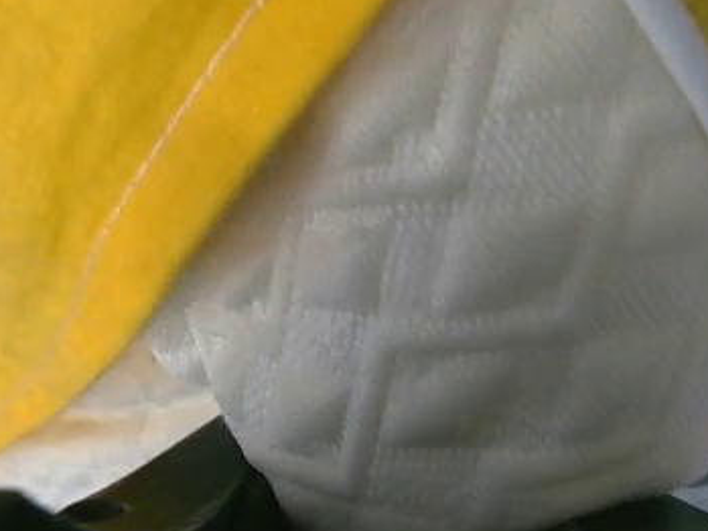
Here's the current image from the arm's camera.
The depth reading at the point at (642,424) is 8cm.
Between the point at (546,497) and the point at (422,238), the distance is 3cm.
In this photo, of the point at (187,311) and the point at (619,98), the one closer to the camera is the point at (619,98).
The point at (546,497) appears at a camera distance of 8cm.
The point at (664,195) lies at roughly 7cm from the camera.
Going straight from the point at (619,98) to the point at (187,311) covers 5cm.
